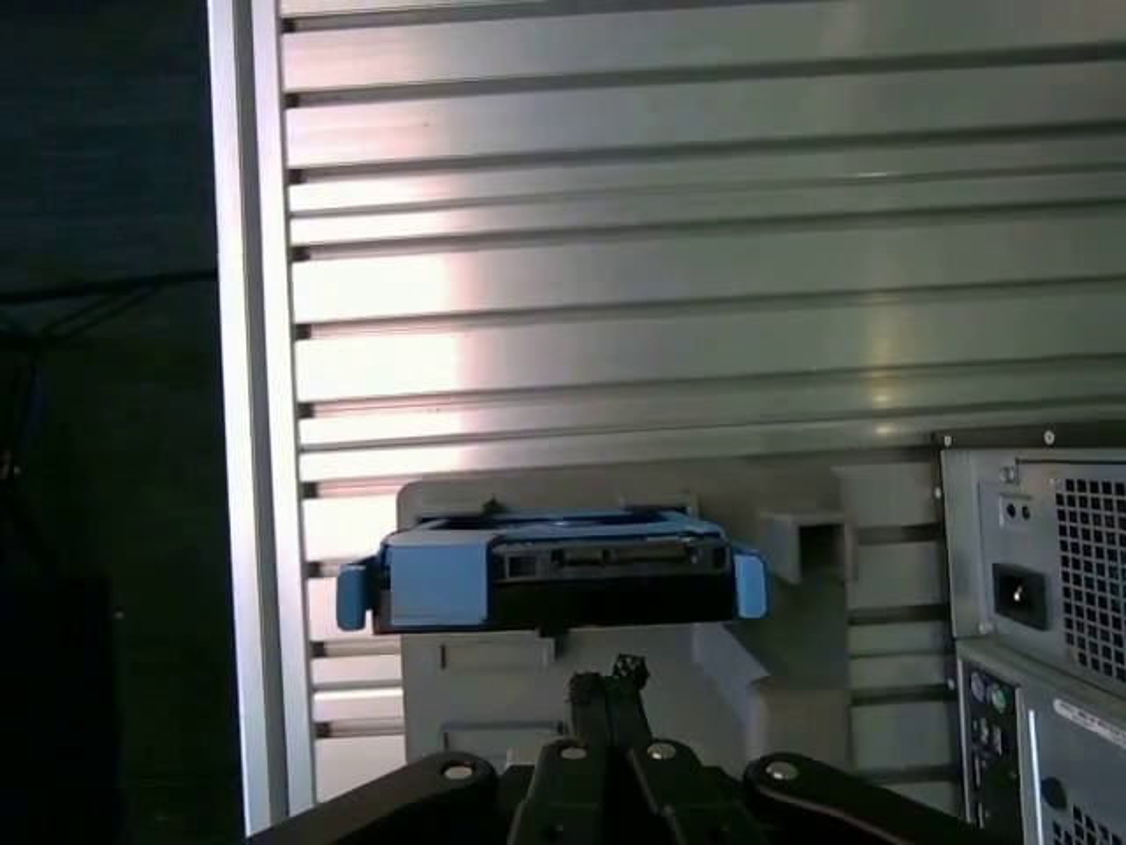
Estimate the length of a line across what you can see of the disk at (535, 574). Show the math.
True size: about 11.2 cm
Edge pixels: (336, 583), (764, 565)
Apparent size = sqrt((764 - 336)^2 + (583 - 565)^2) = 428 px
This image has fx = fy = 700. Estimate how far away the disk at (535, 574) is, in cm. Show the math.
Depth = focal length * true size / apparent size = 700 * 11.2 / 428 = 18.3 cm
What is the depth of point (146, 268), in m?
1.203
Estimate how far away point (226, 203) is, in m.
0.351
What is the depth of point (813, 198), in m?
0.351
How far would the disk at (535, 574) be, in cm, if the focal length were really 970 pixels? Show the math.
Depth = focal length * true size / apparent size = 970 * 11.2 / 428 = 25.4 cm
